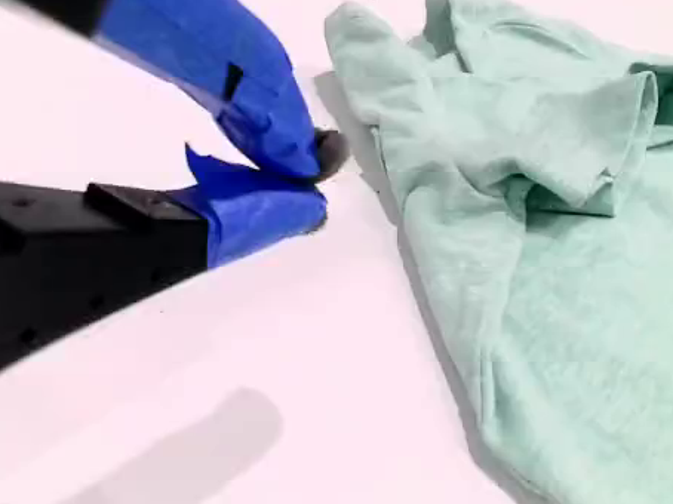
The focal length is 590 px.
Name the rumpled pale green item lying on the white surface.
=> A piece of clothing, likely a shirt
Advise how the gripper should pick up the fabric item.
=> Pinch a raised fold or edge and lift gently.
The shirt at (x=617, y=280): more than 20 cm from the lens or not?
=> No.
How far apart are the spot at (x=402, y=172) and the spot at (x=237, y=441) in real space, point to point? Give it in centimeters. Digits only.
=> 8.5
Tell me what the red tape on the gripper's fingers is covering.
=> The tape is blue, not red; it covers the fingertips.
